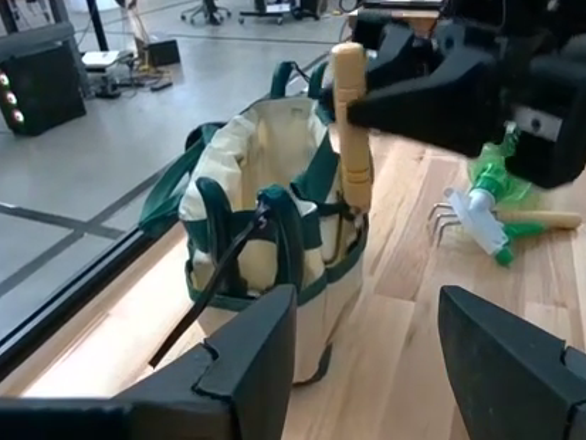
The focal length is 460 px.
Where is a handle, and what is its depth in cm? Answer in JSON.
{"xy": [349, 58], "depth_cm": 22.8}
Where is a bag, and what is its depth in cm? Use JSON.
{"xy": [264, 156], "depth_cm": 41.2}
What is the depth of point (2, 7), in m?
3.086
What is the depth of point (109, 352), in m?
0.360
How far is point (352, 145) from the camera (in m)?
0.251
